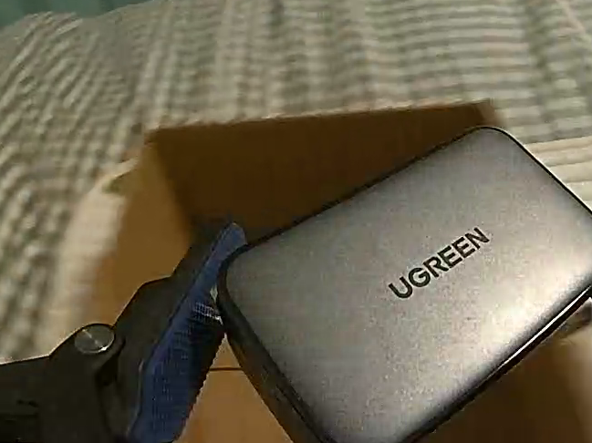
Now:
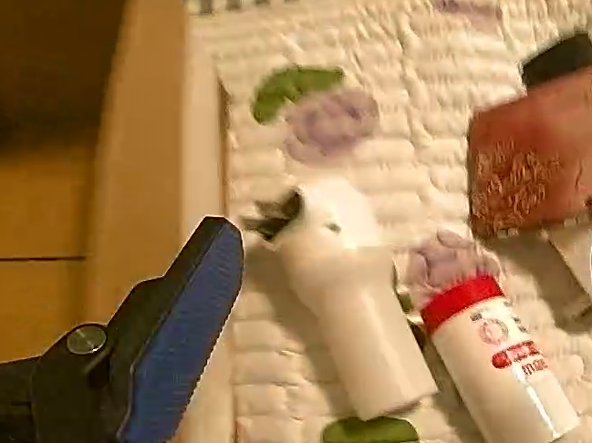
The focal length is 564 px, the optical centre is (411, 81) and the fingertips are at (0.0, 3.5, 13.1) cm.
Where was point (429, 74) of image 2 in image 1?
out of view
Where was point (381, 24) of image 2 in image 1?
[587, 167]
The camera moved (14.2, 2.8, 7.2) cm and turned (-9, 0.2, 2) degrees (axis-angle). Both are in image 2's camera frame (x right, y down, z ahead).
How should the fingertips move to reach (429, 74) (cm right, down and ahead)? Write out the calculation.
Same point in image 1: out of view, so can't triangulate
Estimated depth ≈ 29.7 cm
Right of the camera = (x − centre x) × depth / focal length = (429 − 411) × 29.7 / 564 = 0.9 cm
Down from the camera = (y − centre y) × depth / focal length = (74 − 81) × 29.7 / 564 = -0.4 cm
From the fingertips = (right, down, depth) − fingertips = (0.9, -0.4, 29.7) − (0.0, 3.5, 13.1) = (0.9, -3.9, 16.6) cm
Between the fingers? no
